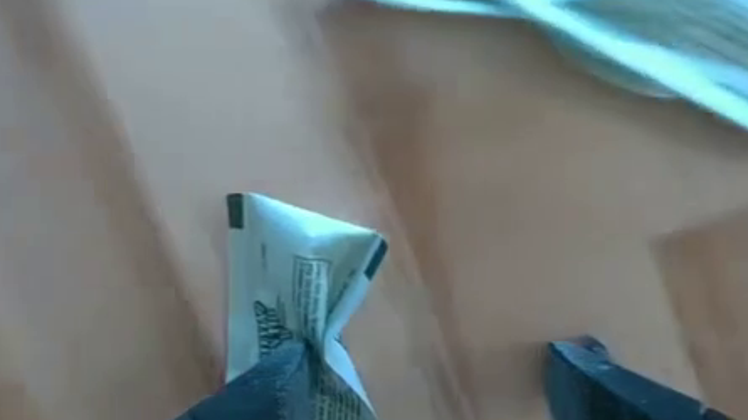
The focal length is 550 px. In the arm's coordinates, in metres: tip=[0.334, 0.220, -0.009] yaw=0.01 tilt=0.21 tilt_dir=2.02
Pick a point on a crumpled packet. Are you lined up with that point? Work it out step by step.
Crumpled packet: at (271, 274)
Spot straight below the gripper: (434, 361)
Error right in the image ≈ -0.031 m
Error up in the image ≈ 0.017 m
Image right, in the arm's axes = (cos(yaw), sin(yaw)) = (cos(0.01), sin(0.01)) = (1.000, 0.010)
Image up, in the arm's axes = (-sin(yaw), cos(yaw)) = (-0.010, 1.000)
Move = error right × image right + error up × image up = -0.031 × (1.000, 0.010) + 0.017 × (-0.010, 1.000) = (-0.031, 0.017) m
Target = tip + move = (0.334, 0.220) + (-0.031, 0.017) = (0.303, 0.237) m
Length of the move = √((-0.031)² + 0.017²) = 0.035 m
Lined up (within 0.02 m)? 0.035 ≥ 0.02, so no
